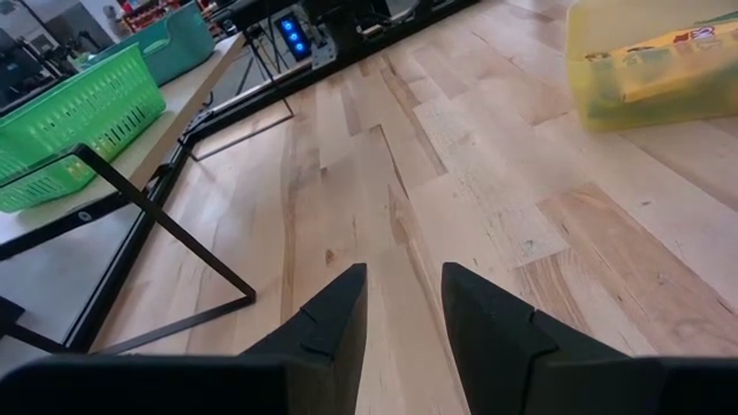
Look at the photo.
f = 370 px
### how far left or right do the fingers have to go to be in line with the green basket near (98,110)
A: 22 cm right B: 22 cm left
B: 22 cm left

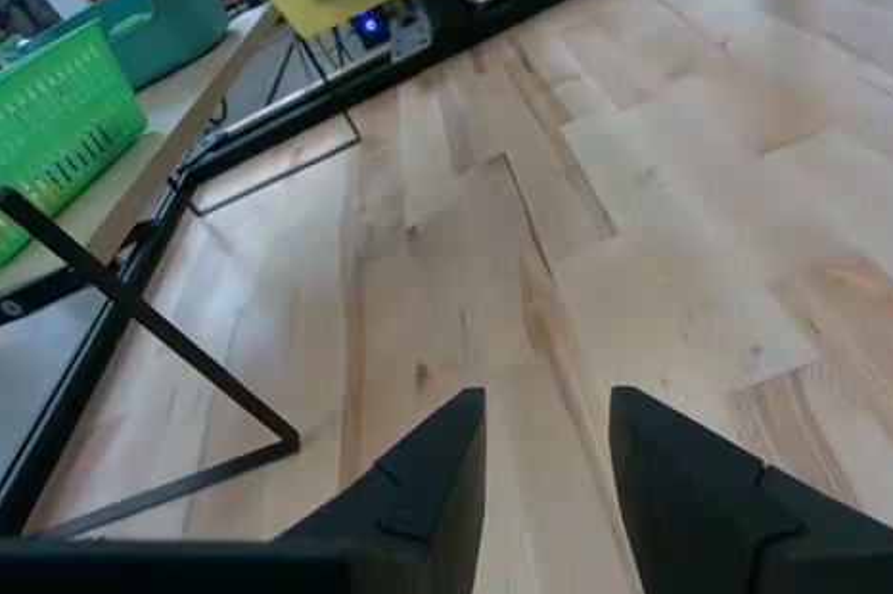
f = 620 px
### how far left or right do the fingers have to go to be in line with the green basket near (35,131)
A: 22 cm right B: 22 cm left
B: 22 cm left

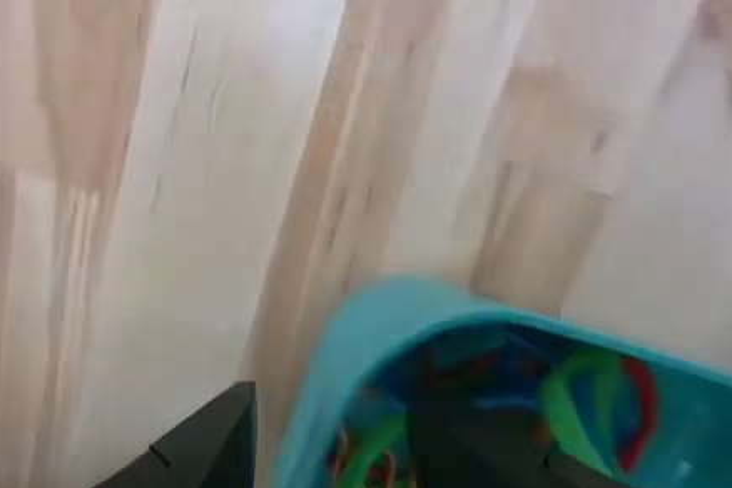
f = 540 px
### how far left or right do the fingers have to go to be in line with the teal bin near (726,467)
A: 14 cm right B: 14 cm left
A: 14 cm right

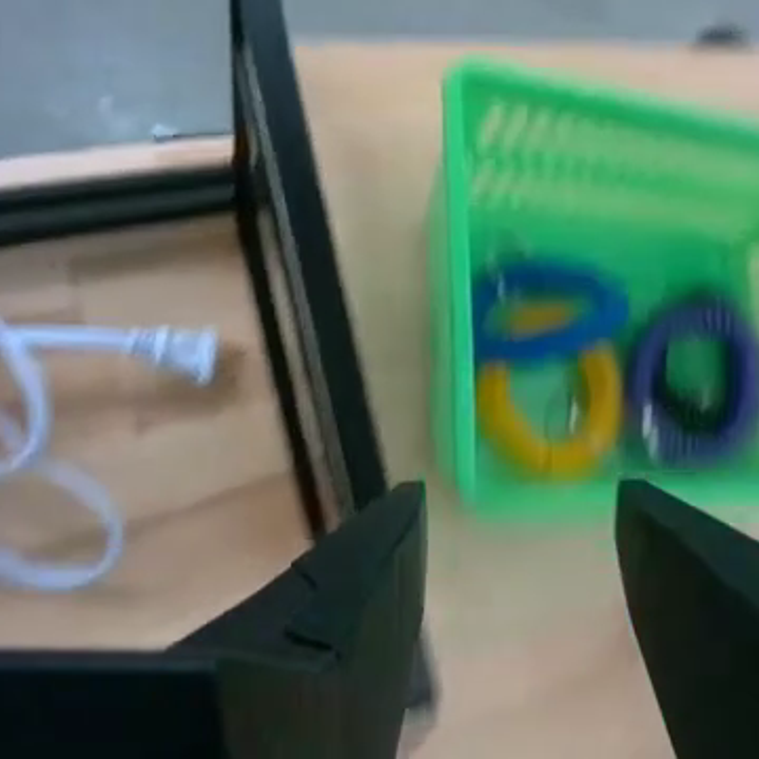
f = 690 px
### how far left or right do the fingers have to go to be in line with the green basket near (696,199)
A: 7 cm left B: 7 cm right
B: 7 cm right

